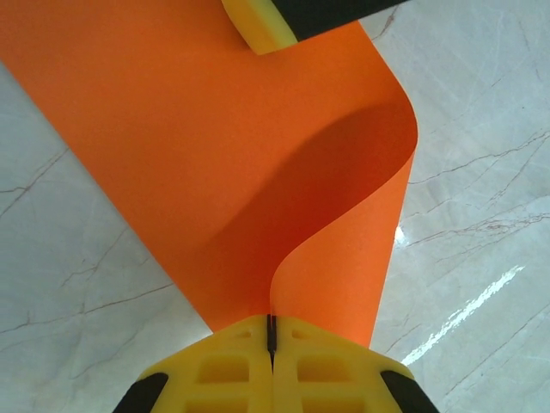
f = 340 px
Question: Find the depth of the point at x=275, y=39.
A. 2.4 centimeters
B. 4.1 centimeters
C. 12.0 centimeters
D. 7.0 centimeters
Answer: D

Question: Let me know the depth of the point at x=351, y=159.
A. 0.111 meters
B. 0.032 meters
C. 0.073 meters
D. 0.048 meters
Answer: A

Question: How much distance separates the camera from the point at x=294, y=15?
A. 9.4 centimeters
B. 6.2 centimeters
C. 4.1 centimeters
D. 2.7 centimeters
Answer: B

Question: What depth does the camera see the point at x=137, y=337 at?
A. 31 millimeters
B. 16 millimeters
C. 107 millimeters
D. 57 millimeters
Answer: C

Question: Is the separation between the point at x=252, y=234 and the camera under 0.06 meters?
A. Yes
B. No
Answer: B

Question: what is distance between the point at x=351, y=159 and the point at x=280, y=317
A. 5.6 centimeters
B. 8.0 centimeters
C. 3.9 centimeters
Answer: A

